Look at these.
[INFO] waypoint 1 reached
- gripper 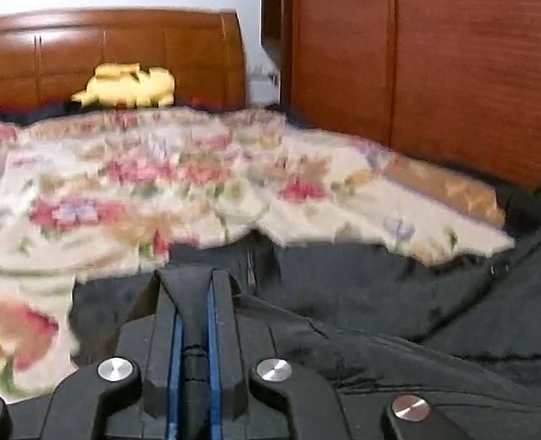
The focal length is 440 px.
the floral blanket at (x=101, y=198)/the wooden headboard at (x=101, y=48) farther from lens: wooden headboard
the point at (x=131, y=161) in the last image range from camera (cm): 121
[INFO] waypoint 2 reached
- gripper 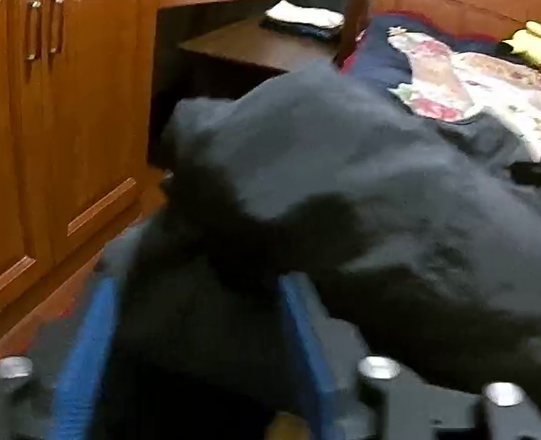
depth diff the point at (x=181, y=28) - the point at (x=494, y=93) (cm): 16
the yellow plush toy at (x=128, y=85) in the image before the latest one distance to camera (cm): 173
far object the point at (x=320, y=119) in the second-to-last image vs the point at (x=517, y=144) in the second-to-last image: point at (x=320, y=119) in the second-to-last image
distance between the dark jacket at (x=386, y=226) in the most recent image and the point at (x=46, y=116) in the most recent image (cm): 70
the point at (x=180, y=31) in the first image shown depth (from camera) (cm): 195
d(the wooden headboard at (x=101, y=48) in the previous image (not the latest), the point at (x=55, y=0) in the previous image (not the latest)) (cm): 33
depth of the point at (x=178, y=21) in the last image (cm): 115
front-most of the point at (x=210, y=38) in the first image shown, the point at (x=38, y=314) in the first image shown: point at (x=38, y=314) in the first image shown
